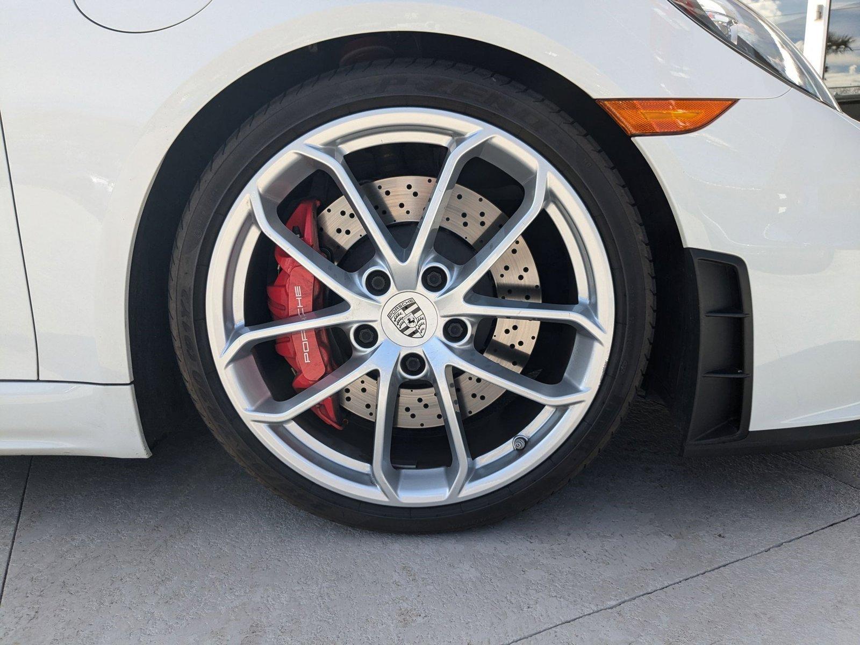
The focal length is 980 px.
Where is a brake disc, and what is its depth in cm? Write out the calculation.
Position in the image: (503, 276)
Endpoints: (410, 176), (474, 412)
Span in pixels = √((474 − 410)² + (412 − 176)²) = 245 px
True span ≈ 35.5 cm
Depth = focal length × true span ÷ span in pixels = 980 × 35.5 ÷ 245 = 142.0 cm
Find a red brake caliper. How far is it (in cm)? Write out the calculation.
Position in the image: (300, 303)
Endpoints: (299, 204), (319, 417)
Span in pixels = √((319 − 299)² + (417 − 204)²) = 214 px
True span ≈ 30.4 cm
Depth = focal length × true span ÷ span in pixels = 980 × 30.4 ÷ 214 = 139.2 cm
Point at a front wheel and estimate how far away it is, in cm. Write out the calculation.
Position in the image: (411, 295)
Endpoints: (177, 247), (649, 346)
Span in pixels = √((649 − 177)² + (346 − 247)²) = 482 px
True span ≈ 65.6 cm
Depth = focal length × true span ÷ span in pixels = 980 × 65.6 ÷ 482 = 133.4 cm
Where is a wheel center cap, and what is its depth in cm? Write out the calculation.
Position in the image: (409, 319)
Endpoints: (382, 312), (435, 326)
Span in pixels = √((435 − 382)² + (326 − 312)²) = 55 px
True span ≈ 7.4 cm
Depth = focal length × true span ÷ span in pixels = 980 × 7.4 ÷ 55 = 131.9 cm
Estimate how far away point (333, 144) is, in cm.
127.8
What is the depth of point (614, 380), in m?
1.31
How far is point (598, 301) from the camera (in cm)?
128.8
